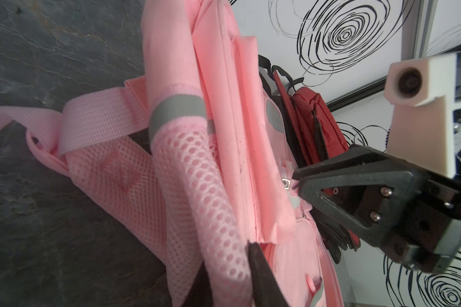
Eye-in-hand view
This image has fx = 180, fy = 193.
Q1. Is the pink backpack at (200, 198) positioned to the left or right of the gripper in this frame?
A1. left

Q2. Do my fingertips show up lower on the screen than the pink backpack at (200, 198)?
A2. yes

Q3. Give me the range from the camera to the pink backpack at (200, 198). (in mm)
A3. 69

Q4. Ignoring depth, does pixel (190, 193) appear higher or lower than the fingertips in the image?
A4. higher

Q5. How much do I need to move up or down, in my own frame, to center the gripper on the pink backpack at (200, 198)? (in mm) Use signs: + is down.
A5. -41

